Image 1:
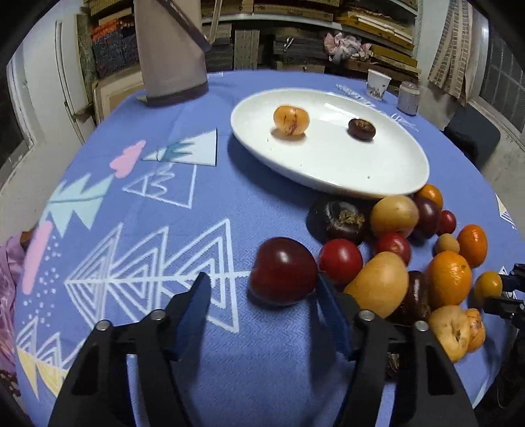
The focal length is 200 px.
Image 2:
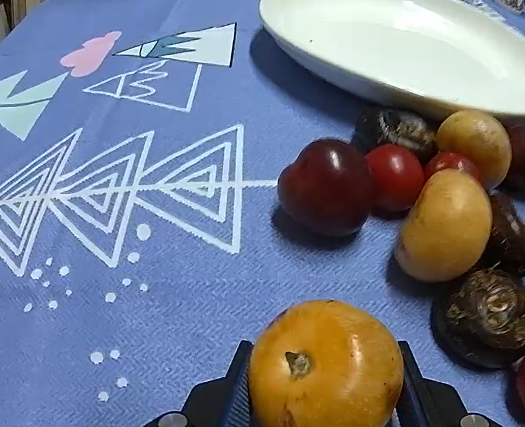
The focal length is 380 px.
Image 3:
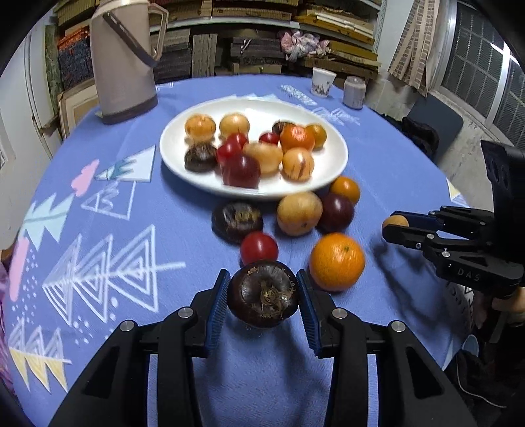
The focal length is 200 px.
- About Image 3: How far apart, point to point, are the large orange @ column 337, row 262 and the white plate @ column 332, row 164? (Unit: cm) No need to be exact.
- I'd say 15 cm.
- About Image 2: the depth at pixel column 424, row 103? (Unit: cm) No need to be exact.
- That's 19 cm.
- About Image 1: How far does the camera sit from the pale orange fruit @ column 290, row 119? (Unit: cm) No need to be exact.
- Around 20 cm.
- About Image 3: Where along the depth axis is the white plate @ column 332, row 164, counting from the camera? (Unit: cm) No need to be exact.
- It's about 25 cm away.
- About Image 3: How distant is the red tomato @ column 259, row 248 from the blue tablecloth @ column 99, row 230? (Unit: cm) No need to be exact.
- They're about 18 cm apart.
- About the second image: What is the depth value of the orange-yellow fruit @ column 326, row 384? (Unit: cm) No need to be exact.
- The camera is 8 cm from the orange-yellow fruit @ column 326, row 384.
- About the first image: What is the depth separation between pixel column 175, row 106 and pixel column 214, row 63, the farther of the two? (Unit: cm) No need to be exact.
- by 65 cm
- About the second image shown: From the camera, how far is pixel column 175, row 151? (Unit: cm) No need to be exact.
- 20 cm from the camera.
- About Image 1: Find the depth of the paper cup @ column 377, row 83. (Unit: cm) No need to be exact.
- 39 cm.
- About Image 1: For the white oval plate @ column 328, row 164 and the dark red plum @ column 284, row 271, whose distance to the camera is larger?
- That would be the white oval plate.
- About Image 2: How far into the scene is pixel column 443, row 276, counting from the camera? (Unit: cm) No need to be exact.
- About 13 cm.
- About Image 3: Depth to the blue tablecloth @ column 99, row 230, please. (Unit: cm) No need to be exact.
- The camera is 17 cm from the blue tablecloth @ column 99, row 230.
